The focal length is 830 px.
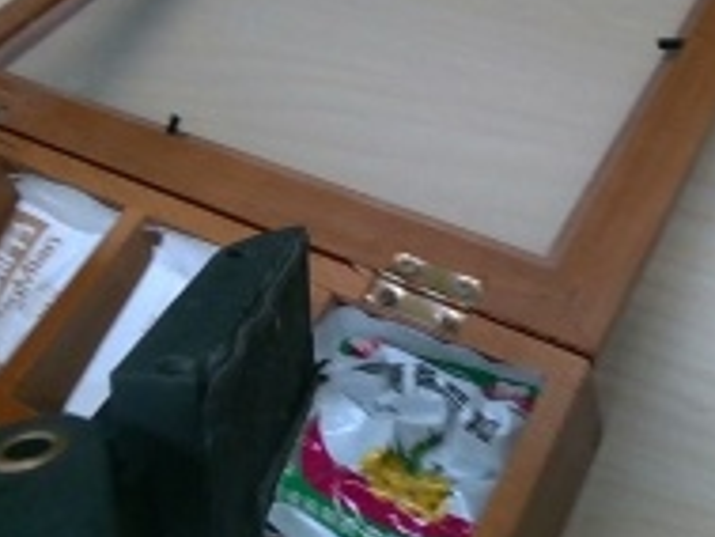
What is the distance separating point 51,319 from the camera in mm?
223

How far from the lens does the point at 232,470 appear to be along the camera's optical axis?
0.240 feet

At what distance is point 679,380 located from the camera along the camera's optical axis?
0.214 metres

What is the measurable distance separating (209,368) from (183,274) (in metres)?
0.163

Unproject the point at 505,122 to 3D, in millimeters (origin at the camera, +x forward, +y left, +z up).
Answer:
(272, -50, 49)

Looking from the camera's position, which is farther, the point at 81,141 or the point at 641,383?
the point at 81,141

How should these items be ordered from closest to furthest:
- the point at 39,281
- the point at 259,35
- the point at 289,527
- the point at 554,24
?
1. the point at 289,527
2. the point at 39,281
3. the point at 554,24
4. the point at 259,35

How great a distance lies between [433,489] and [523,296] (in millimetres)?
47

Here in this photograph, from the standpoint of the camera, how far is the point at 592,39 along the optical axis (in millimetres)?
278

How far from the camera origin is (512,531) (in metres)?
0.159

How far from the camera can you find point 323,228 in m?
0.212

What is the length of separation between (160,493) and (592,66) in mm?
240

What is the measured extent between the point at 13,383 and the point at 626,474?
0.155 metres

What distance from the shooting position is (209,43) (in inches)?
13.24

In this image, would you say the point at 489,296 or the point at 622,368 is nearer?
the point at 489,296

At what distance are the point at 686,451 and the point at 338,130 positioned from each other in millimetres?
159

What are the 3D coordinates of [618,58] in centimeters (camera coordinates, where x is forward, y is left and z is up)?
(27.1, -9.0, 7.2)

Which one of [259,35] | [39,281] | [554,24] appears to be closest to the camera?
[39,281]

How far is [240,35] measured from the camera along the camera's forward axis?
33.3 cm

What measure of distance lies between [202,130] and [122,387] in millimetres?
254

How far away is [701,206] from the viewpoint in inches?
9.27

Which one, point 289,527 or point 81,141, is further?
point 81,141

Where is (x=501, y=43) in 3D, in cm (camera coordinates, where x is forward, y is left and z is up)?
(29.0, -5.2, 8.2)
